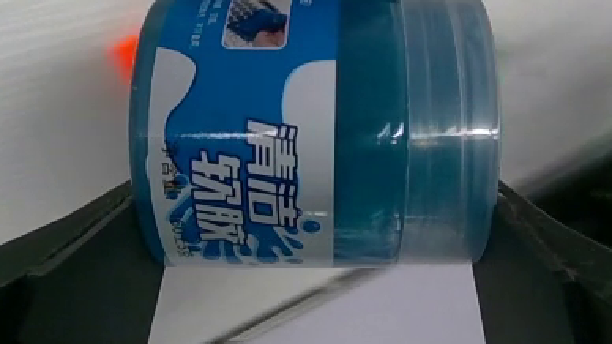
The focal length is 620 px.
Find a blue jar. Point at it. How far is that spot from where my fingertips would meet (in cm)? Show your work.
Where the fingertips would meet: pixel (319, 186), depth ~ 14.9 cm
Blue jar: pixel (316, 127), depth ~ 11.2 cm
Forward = object depth - fingertip depth = 11.2 - 14.9 = -3.7 cm
Right of the fingertips ~ 0.1 cm
Down from the fingertips ~ -1.5 cm
Total distance = sqrt(forward**2 + right**2 + down**2) = sqrt((-3.7)**2 + 0.1**2 + (-1.5)**2) = 4.0 cm
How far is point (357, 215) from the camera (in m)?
0.117
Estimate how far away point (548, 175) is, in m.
0.424
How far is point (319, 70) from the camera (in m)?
0.115
